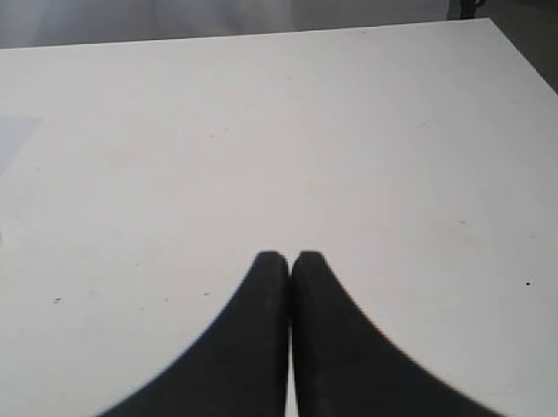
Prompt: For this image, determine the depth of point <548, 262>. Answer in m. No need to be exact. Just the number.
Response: 0.37

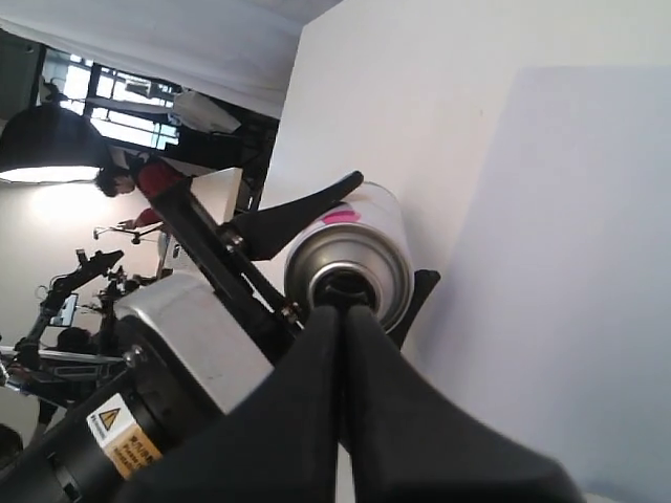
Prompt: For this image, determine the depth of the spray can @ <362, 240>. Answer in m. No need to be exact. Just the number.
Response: 0.18

